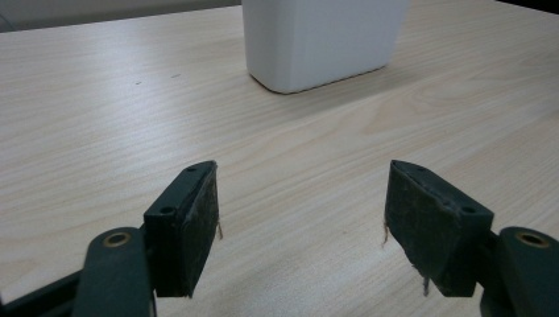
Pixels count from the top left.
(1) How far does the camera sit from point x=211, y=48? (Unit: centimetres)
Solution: 32.1 centimetres
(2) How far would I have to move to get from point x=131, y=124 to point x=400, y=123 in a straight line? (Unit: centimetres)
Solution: 20.1 centimetres
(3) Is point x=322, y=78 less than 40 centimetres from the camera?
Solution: yep
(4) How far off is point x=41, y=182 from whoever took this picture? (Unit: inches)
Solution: 6.4 inches
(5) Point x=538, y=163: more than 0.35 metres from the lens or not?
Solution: nope
